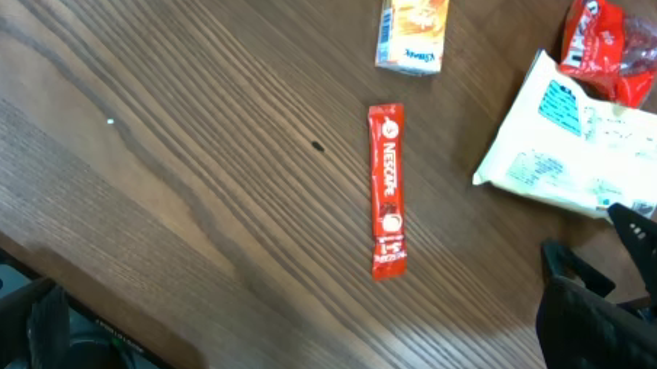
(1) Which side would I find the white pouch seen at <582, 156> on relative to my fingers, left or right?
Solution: For the white pouch seen at <582, 156>, it's right.
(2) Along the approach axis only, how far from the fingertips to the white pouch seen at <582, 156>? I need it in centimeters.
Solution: 31.9 cm or so.
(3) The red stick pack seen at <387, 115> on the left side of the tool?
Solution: No
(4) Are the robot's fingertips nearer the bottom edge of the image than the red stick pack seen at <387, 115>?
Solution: Yes.
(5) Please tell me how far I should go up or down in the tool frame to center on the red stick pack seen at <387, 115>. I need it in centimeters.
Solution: It's 9.3 cm down in the gripper's frame.
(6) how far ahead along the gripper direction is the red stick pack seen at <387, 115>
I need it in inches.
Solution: Still 12.2 in.
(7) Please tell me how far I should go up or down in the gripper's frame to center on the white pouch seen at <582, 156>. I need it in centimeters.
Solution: Shift 13.9 cm down.
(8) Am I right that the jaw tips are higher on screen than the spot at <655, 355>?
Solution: Yes.
